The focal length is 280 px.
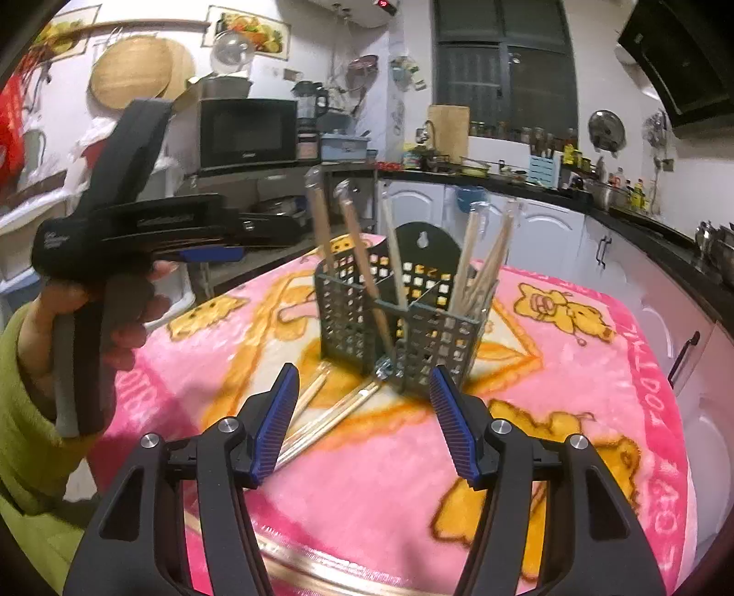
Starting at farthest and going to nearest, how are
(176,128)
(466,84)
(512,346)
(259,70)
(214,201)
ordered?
(466,84)
(259,70)
(176,128)
(512,346)
(214,201)

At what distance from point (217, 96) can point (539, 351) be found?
44.94 inches

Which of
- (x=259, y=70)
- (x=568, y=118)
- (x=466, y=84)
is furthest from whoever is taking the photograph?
(x=466, y=84)

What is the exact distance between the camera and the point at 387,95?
64.46 inches

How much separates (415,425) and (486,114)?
7.479 ft

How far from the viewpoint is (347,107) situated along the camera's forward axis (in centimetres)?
169.3

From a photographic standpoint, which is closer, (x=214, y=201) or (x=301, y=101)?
(x=214, y=201)

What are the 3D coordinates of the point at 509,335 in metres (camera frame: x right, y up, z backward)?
(0.215, -0.051, -0.376)

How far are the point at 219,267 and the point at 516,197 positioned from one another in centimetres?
147.0

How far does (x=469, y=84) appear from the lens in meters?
1.642

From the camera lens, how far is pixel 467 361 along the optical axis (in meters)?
0.230

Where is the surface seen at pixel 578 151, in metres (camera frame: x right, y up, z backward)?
(1.438, 1.000, -1.273)

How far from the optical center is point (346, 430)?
24.6cm

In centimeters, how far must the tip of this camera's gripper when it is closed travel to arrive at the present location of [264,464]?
6.8

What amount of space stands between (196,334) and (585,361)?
0.585 meters

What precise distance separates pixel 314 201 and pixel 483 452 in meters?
0.263

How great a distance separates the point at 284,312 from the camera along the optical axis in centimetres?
43.6

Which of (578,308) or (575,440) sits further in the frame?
(578,308)

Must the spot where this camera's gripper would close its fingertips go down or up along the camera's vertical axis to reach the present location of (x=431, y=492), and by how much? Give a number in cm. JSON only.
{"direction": "down", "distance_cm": 11.8}

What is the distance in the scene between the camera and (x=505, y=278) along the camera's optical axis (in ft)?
1.870

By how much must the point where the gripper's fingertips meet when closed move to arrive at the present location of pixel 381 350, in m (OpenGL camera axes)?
(0.018, -0.017, -0.174)

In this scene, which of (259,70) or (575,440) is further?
(259,70)

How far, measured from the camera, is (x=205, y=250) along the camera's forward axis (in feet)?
0.694

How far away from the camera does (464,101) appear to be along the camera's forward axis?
172.5 centimetres

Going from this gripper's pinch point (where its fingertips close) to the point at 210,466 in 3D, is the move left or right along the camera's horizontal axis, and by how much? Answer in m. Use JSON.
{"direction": "left", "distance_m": 0.042}

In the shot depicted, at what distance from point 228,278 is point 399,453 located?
0.942m

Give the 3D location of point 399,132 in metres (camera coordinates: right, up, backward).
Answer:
(0.271, 1.304, -1.886)
